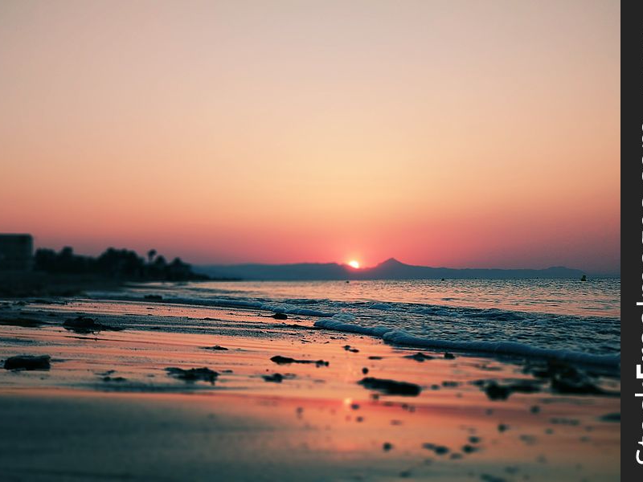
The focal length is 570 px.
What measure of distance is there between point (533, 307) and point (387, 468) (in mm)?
27090

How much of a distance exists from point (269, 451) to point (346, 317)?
21.1m

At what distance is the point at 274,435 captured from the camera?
6.96 metres

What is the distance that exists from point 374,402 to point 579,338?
10664 mm

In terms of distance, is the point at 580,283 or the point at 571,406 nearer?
the point at 571,406

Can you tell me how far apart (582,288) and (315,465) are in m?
51.6

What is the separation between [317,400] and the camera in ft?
29.5

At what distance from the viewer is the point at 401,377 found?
11305 millimetres

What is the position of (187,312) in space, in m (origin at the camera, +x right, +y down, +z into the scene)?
(-7.40, 3.94, 31.67)

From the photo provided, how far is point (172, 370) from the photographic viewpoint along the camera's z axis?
37.5 ft

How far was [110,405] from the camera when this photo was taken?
8202mm

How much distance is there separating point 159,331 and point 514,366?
12.2 m

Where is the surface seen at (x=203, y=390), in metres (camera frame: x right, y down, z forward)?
(-1.95, 2.49, 9.50)

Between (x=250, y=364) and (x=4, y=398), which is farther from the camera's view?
(x=250, y=364)

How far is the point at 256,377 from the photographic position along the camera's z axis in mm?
11005

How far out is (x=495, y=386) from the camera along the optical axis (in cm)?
977

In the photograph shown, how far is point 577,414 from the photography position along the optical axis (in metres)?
8.26

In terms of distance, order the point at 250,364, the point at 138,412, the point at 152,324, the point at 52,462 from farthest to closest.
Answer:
1. the point at 152,324
2. the point at 250,364
3. the point at 138,412
4. the point at 52,462

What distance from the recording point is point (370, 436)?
7049 millimetres

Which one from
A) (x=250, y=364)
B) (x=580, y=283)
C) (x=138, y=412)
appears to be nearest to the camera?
(x=138, y=412)

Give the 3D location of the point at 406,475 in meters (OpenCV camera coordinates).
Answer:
(0.85, 2.37, 5.75)

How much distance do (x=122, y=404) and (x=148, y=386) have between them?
1.48 m

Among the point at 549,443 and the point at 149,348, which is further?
the point at 149,348
